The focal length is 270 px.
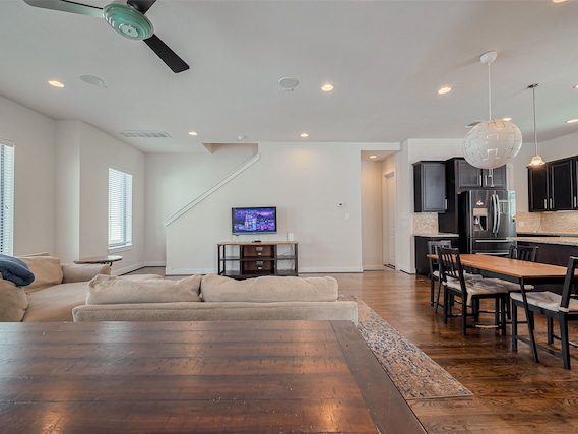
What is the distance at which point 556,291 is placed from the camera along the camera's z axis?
369 centimetres

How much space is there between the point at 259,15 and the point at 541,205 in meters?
6.74

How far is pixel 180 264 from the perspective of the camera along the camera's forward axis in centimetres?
590

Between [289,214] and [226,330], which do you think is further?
[289,214]

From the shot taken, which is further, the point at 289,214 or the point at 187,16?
the point at 289,214

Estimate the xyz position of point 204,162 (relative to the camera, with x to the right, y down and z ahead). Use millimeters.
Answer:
(-2213, -1435, 6988)

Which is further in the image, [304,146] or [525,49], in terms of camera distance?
[304,146]

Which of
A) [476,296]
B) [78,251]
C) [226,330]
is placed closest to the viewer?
[226,330]

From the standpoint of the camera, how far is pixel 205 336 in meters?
1.02

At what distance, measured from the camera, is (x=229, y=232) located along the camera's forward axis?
5.99 metres

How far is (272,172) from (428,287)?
3.76 m

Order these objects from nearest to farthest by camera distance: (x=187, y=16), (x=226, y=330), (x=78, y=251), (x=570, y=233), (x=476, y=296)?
1. (x=226, y=330)
2. (x=187, y=16)
3. (x=476, y=296)
4. (x=78, y=251)
5. (x=570, y=233)

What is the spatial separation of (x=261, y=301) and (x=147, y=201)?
648 centimetres

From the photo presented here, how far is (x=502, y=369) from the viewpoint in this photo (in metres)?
2.12

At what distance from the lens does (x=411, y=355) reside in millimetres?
2316

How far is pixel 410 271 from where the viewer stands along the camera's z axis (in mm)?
5726

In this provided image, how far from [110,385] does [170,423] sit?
0.26 m

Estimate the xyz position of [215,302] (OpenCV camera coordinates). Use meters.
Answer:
(-0.42, 0.49, 1.53)

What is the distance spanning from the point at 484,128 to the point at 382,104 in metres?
1.56

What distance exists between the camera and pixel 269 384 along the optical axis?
2.35ft

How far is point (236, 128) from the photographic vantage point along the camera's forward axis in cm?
508

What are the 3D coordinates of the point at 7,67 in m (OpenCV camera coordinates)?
(-3.12, -1.66, 2.93)

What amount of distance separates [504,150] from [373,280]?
3189mm
